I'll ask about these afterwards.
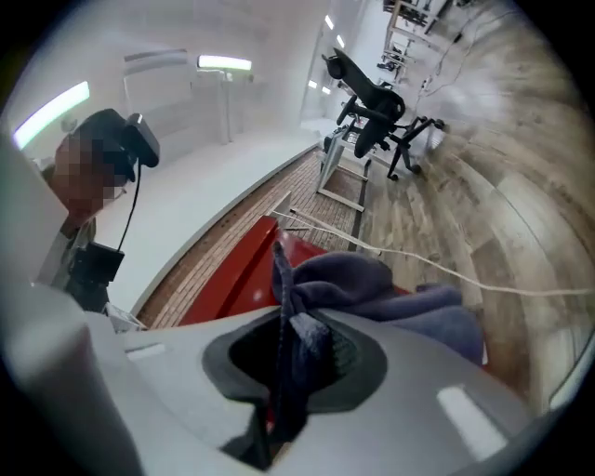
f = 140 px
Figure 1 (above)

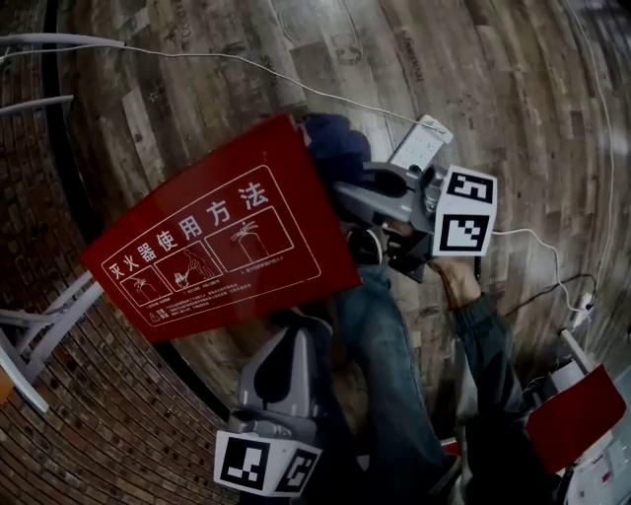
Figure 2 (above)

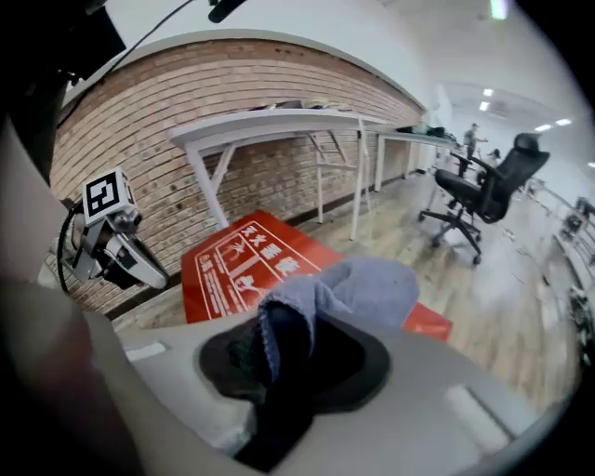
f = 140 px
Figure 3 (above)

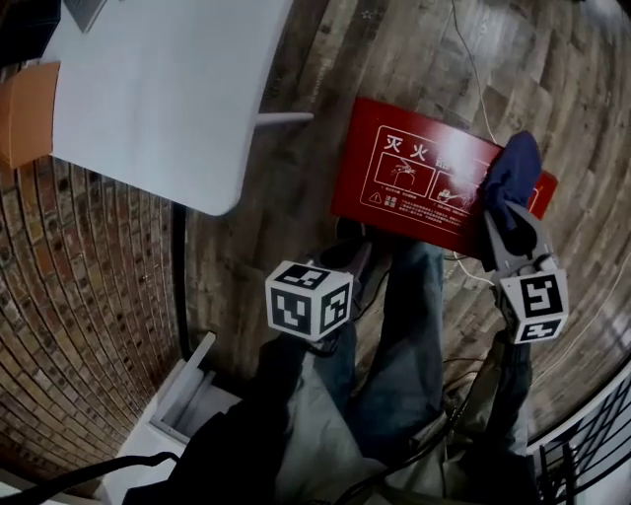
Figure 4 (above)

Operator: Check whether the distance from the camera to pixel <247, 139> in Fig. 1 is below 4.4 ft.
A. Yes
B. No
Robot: B
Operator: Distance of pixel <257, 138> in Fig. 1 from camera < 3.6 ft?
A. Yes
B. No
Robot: B
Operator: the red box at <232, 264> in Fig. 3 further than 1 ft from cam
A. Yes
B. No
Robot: B
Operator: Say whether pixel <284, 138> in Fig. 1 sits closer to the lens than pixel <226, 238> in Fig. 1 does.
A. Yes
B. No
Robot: B
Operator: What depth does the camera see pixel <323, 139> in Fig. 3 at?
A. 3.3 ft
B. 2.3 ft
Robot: A
